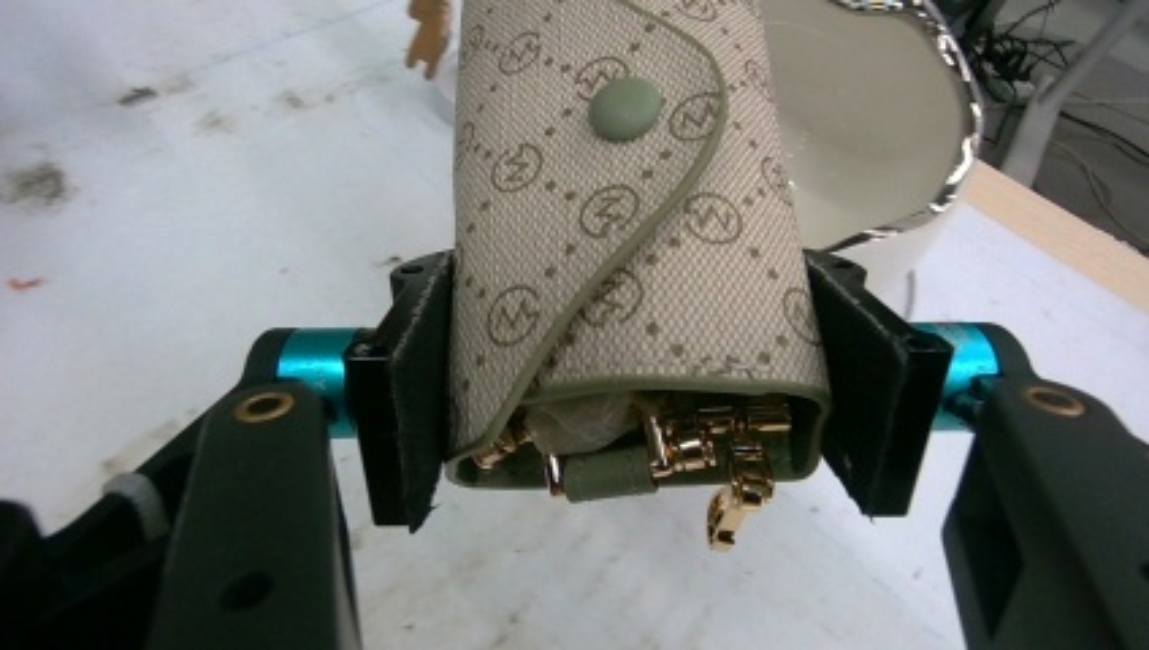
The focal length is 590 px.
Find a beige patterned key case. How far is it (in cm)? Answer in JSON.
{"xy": [632, 293], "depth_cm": 8.5}
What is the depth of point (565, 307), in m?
0.085
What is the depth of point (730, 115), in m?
0.094
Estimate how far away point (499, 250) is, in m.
0.093
